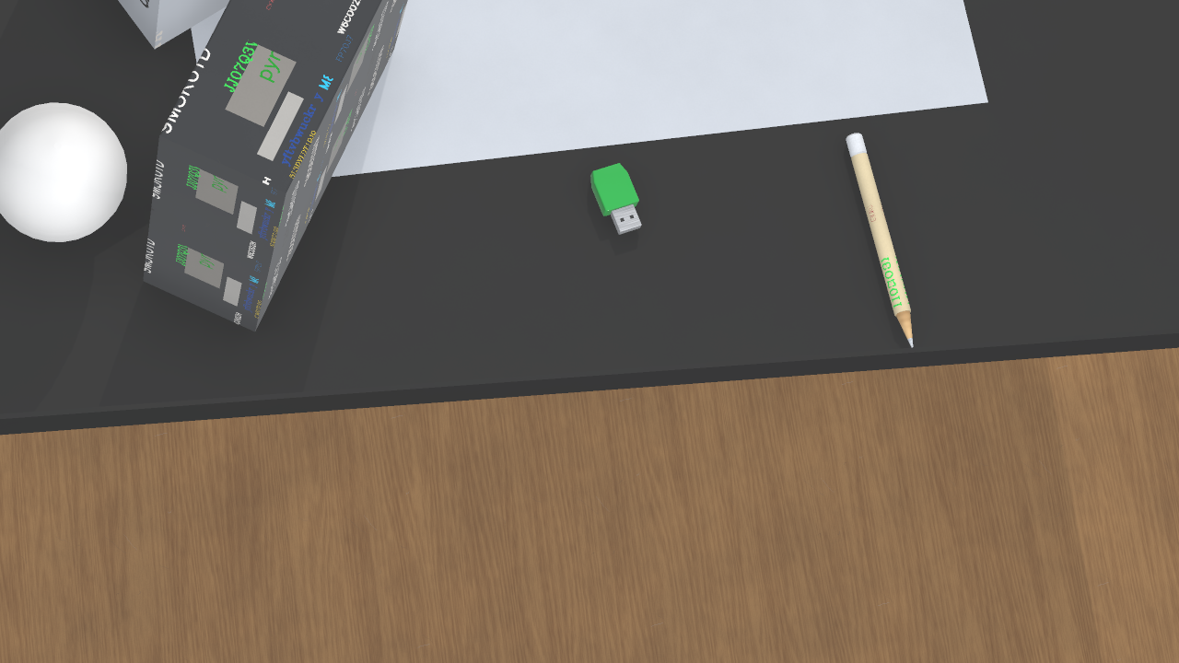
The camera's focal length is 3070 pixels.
Determine whether the pen located at 881,232 is located at a distance greater than 0.9 m from the camera.
Yes

Estimate depth: the ball located at 60,172.
1.44 m

distance camera the USB stick located at 616,196
1.55 m

From this vantage point, how far off is point 412,18?
1.57 m

Tell which is farther away: point 594,94 or point 448,586.
Point 448,586

How much distance separates the camera from point 425,52?
1.56 m

If I drew a straight line from the pen located at 881,232 to the USB stick located at 616,196, how long would it be?
0.14 m

What distance is point 197,37 from the camera at?
1.54 m

